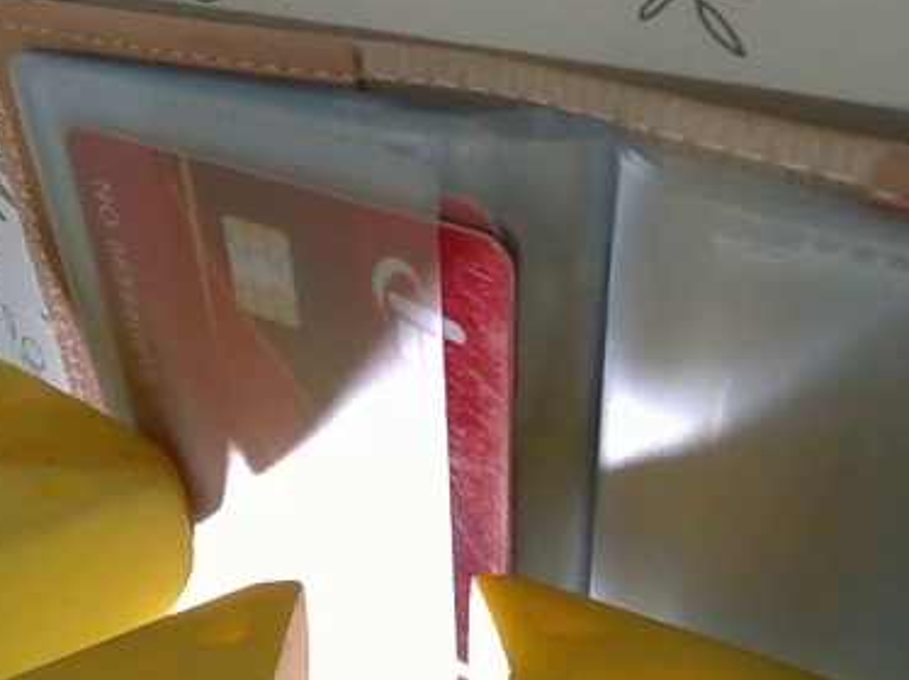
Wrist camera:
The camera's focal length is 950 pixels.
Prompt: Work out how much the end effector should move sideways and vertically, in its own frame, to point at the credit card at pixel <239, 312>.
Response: You'd move 1.5 centimetres left and 2.6 centimetres up.

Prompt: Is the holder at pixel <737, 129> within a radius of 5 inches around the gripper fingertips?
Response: Yep

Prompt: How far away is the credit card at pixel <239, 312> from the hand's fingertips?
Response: 3.4 centimetres in a straight line.

